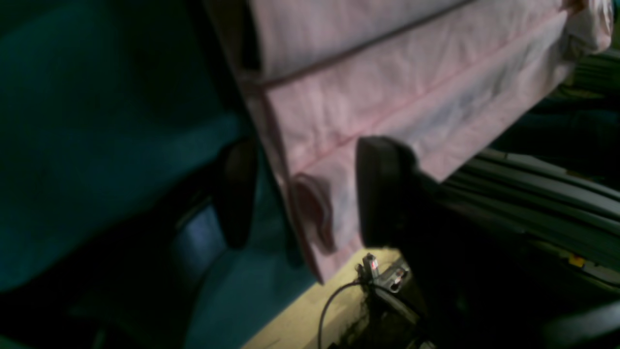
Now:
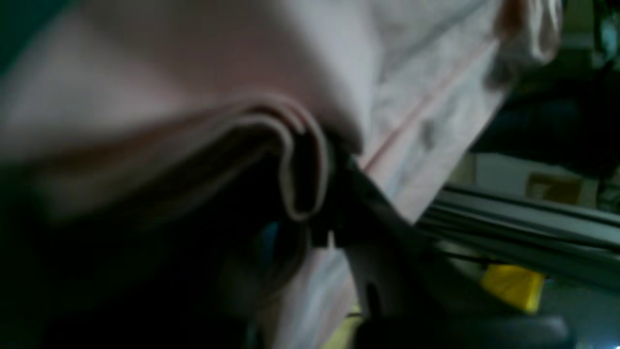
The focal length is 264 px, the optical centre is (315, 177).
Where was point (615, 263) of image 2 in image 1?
out of view
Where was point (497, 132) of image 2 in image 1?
[536, 133]
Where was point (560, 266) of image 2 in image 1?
[586, 238]
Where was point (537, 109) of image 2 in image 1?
[584, 116]
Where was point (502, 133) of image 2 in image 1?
[541, 135]
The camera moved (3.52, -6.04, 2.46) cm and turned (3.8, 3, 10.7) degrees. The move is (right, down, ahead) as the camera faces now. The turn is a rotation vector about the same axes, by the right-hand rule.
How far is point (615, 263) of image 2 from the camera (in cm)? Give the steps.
Match in image 1: out of view, so can't triangulate
Depth ≈ 23.6 cm
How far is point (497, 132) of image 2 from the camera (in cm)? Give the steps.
Match in image 1: (536, 133)
Lens distortion: small
With the camera's turn undone = (536, 133) rotated by (-3.8, -3, -10.7) degrees = (501, 115)
Parallax in y = 115 − 132 = -17 px
Pixels from centre = 115 − 177 = -62 px
Depth = (focal length × move down − pixels from centre × move ahead) / parallax = (264 × (-6.04) − (-62) × 2.46) / (-17) = (-1594.56 − (-152.52)) / (-17) = -1442.04 / (-17) = 84.8 cm
